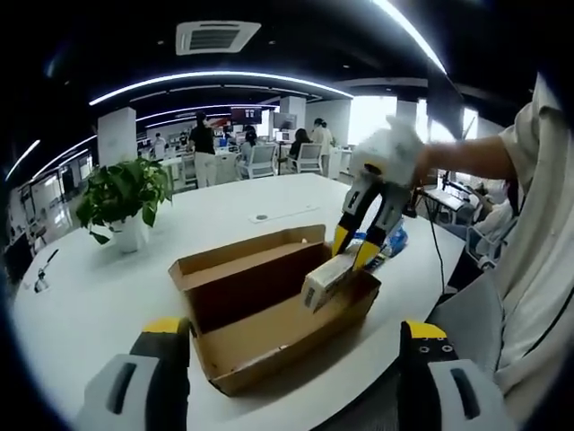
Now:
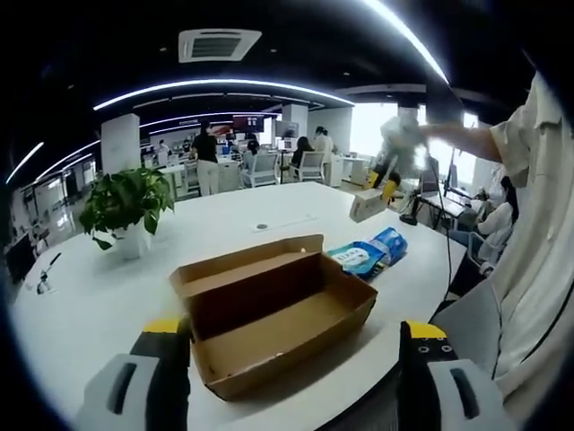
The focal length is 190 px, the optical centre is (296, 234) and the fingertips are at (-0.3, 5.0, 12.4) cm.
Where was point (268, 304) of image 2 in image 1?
[270, 296]
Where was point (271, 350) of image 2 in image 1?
[275, 343]
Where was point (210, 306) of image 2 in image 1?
[210, 299]
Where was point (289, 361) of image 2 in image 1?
[292, 355]
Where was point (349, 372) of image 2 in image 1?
[351, 365]
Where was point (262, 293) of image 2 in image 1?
[264, 284]
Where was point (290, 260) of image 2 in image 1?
[291, 251]
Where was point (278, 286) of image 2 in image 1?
[280, 277]
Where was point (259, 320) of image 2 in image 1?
[261, 311]
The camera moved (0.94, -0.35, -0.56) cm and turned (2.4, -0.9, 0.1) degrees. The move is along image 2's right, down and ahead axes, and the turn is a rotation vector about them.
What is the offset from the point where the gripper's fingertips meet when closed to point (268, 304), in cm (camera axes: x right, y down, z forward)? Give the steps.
Same point in image 1: (270, 296)
Lens distortion: small
Without the rotation = (270, 296) rotated by (-2.4, 0.9, -0.1) degrees = (273, 305)
Disparity in x = 273 - 268 = 5 px, too small to triangulate
Depth by eye ≈ 35.9 cm
Right of the camera ≈ -5.5 cm
Down from the camera ≈ 14.0 cm
From the fingertips = (right, down, depth) - fingertips = (-5.5, 14.0, 35.9) - (-0.3, 5.0, 12.4) = (-5.2, 9.0, 23.5) cm
Would the fingertips close on that exact spot? no
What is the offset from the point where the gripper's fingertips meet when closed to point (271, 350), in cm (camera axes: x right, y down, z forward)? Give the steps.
Same point in image 1: (275, 343)
Lens distortion: too large to triangulate
Depth by eye ≈ 27.5 cm
Right of the camera ≈ -4.2 cm
Down from the camera ≈ 19.6 cm
From the fingertips = (right, down, depth) - fingertips = (-4.2, 19.6, 27.5) - (-0.3, 5.0, 12.4) = (-3.9, 14.6, 15.1) cm
Would the fingertips close on that exact spot? no
